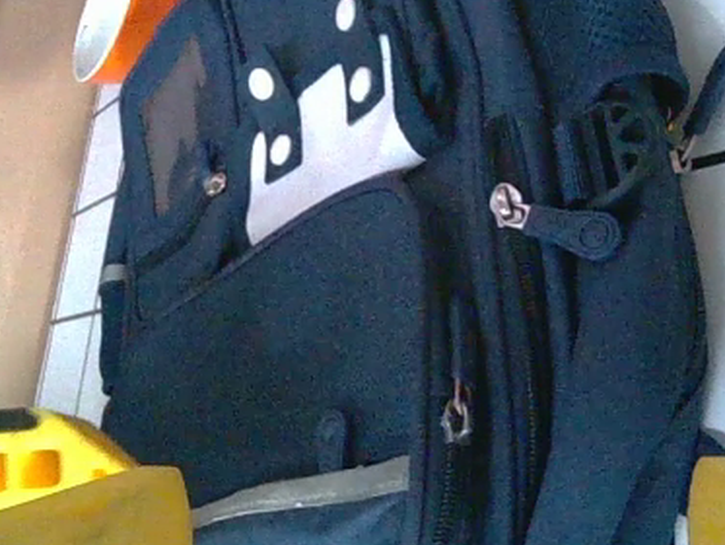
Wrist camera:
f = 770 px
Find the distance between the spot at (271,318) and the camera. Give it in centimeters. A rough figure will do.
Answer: I'd estimate 30 centimeters.
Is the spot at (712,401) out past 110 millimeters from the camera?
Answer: Yep
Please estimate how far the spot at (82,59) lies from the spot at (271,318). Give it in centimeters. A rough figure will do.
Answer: 44 centimeters or so.
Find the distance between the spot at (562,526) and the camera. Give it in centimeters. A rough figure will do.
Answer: Estimated at 20 centimeters.
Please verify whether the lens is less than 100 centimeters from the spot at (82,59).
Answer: Yep
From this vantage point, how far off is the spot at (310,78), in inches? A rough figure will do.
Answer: The spot at (310,78) sits about 13 inches away.
